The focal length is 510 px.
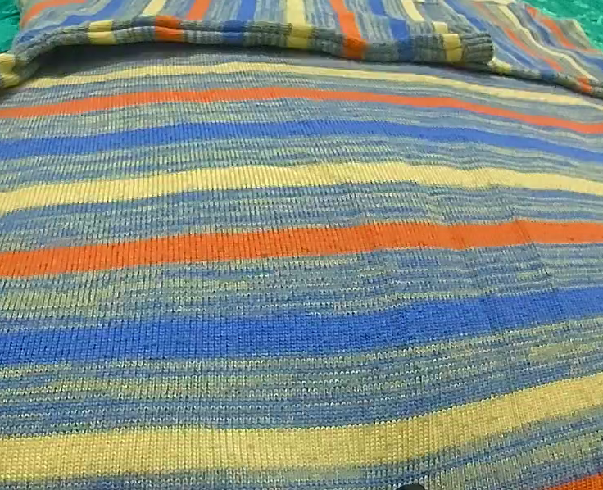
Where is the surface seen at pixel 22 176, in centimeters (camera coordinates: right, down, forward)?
(-8.4, -2.4, 13.9)

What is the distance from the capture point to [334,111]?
0.614ft

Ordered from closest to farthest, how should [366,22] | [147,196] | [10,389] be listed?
[10,389], [147,196], [366,22]

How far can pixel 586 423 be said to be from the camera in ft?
0.338

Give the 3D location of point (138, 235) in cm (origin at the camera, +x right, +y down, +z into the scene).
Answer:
(-4.1, -0.3, 12.6)

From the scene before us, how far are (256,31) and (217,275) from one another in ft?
0.467

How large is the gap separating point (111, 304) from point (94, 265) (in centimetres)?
1.4

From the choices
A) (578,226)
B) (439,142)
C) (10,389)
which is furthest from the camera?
(439,142)

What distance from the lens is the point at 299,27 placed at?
219mm

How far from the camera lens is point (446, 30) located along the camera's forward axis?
0.842 feet

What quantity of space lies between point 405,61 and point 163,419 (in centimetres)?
21.3

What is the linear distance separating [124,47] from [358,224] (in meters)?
0.147

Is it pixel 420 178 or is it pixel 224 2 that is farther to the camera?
pixel 224 2

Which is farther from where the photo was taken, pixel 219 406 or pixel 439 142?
pixel 439 142

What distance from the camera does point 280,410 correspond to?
0.096 m

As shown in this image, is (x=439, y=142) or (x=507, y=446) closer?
(x=507, y=446)

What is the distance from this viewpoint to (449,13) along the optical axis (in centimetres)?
31.8

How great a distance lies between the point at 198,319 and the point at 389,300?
46 mm

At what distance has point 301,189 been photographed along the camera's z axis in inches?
5.85

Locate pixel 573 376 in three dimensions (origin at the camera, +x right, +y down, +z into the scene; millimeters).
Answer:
(71, 28, 112)

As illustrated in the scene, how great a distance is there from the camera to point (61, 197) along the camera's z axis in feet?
0.439

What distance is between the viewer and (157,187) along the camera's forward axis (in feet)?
0.463

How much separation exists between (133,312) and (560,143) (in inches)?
7.67
